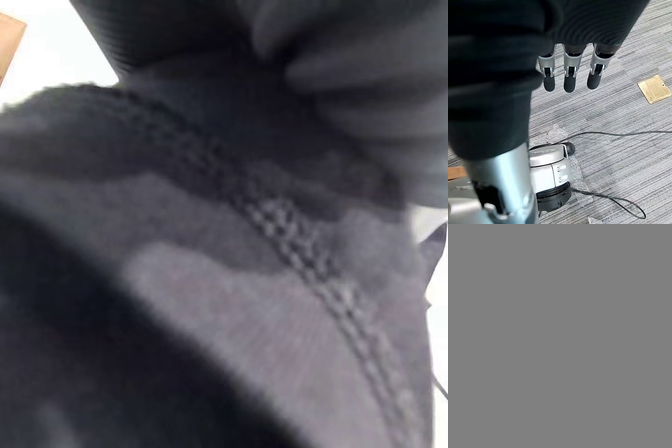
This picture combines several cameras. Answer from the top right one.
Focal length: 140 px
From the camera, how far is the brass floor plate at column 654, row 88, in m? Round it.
About 0.70 m.
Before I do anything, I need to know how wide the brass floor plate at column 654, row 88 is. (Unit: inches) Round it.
About 5 in.
